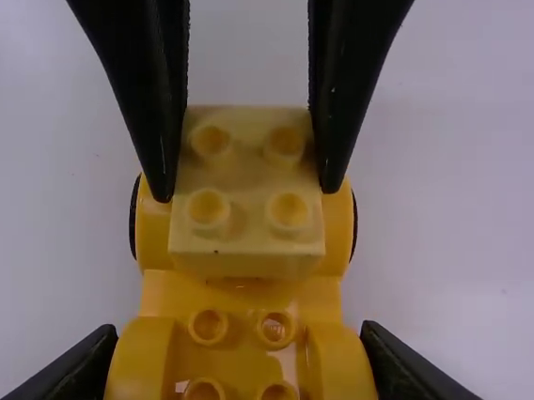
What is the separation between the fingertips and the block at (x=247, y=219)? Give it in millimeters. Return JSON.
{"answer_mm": 36}
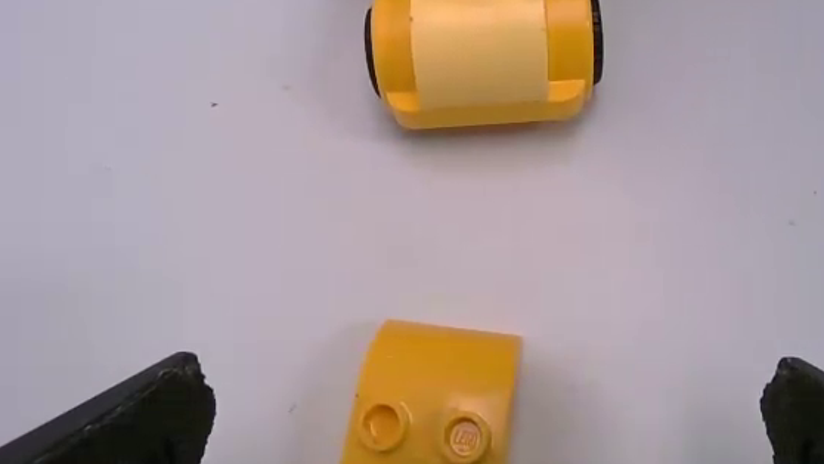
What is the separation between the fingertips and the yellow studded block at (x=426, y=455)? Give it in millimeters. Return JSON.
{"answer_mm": 25}
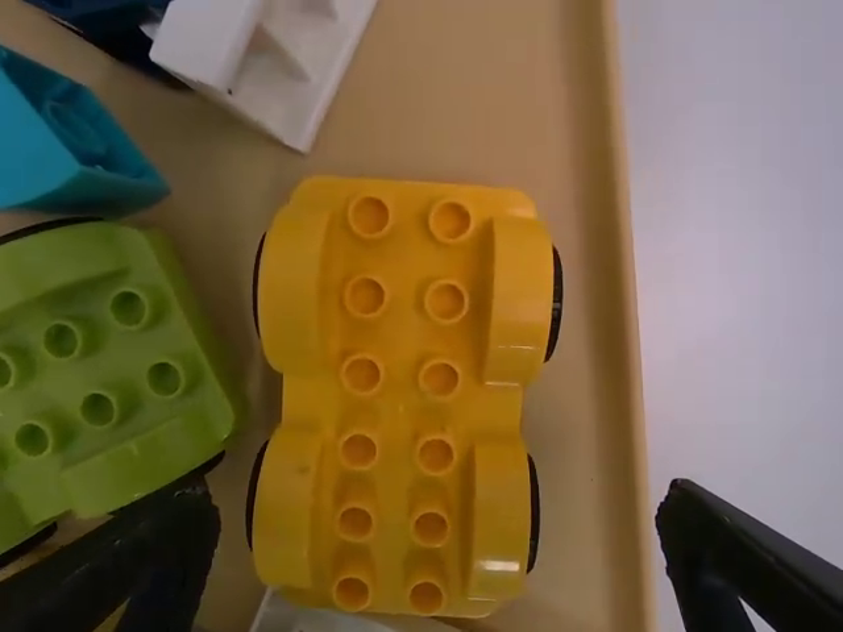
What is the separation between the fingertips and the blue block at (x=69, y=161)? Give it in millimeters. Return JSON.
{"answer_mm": 93}
